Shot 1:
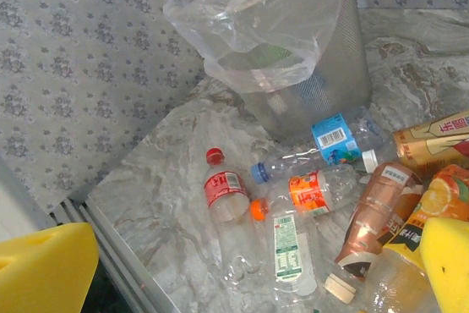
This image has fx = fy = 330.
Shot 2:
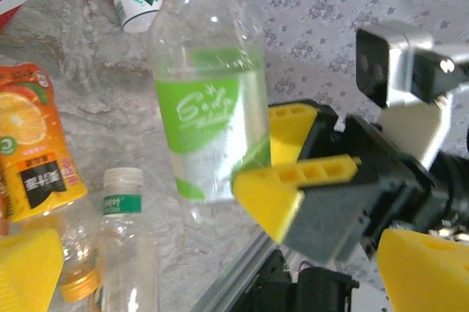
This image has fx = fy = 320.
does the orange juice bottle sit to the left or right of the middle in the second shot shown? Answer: left
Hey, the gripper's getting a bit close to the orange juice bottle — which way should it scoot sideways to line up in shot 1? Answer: right
